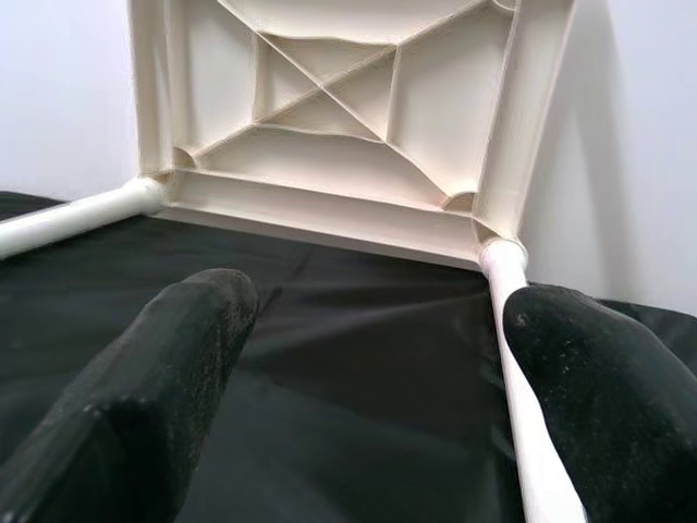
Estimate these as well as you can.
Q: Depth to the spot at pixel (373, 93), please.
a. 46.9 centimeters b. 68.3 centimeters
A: a. 46.9 centimeters
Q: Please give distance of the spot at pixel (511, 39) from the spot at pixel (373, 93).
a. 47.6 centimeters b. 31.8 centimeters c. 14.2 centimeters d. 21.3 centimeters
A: c. 14.2 centimeters
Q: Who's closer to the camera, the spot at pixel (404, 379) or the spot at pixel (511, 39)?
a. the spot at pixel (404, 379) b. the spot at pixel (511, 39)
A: a. the spot at pixel (404, 379)
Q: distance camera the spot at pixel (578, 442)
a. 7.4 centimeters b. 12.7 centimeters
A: a. 7.4 centimeters
